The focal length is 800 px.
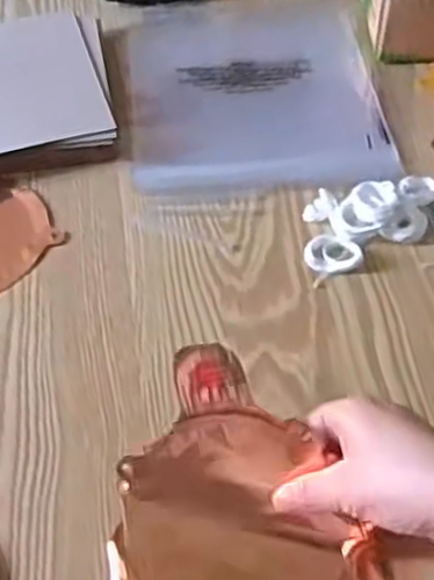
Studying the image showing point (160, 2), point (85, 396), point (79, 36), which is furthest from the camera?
point (160, 2)

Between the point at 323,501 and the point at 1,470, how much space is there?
18.5 cm

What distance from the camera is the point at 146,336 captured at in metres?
0.54

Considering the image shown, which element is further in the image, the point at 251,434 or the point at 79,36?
the point at 79,36

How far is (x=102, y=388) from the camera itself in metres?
0.52

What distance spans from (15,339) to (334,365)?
0.21 metres

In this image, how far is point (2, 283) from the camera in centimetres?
56.7

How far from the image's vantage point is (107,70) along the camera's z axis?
0.69 metres

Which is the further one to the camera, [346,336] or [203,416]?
[346,336]

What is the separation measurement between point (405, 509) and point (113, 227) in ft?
0.94

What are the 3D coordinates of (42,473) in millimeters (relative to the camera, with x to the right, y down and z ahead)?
(-104, 106, 484)

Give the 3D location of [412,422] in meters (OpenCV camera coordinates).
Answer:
(0.094, 0.063, 0.428)

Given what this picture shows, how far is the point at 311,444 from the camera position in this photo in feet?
1.47

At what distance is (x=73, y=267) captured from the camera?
1.881ft

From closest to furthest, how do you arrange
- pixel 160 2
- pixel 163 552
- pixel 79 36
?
pixel 163 552
pixel 79 36
pixel 160 2

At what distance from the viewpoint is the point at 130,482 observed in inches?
18.66

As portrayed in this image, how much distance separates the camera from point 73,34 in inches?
27.17

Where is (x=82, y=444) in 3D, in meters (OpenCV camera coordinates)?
(-0.082, 0.091, 0.495)

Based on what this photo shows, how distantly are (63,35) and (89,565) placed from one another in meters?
0.45

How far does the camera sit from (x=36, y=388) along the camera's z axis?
518 millimetres

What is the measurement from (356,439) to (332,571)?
7.8cm

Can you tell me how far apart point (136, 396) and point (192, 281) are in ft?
0.31
